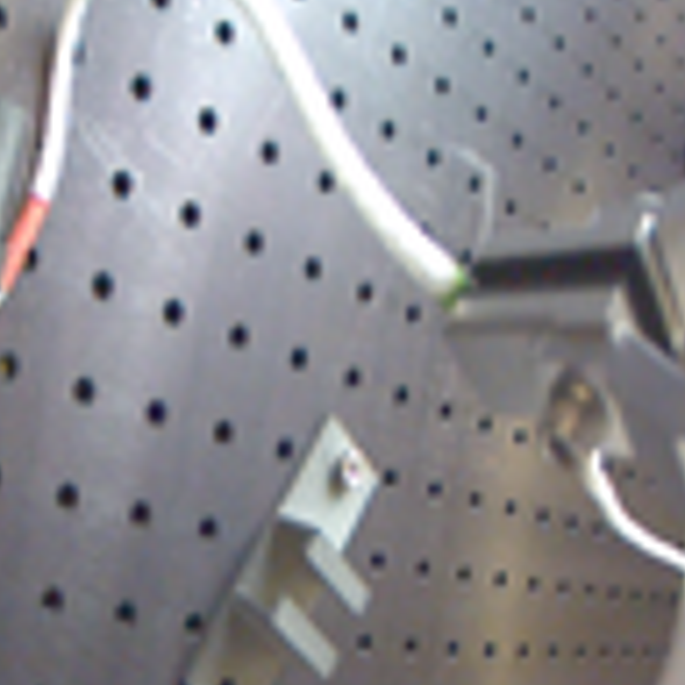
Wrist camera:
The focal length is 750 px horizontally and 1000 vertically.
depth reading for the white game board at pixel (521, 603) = Not in this picture.
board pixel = (181, 396)
